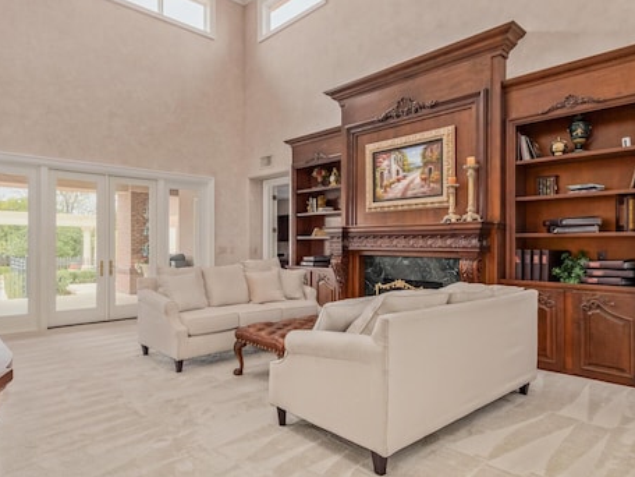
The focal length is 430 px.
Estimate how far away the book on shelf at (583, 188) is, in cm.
376.4
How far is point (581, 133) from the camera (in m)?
3.859
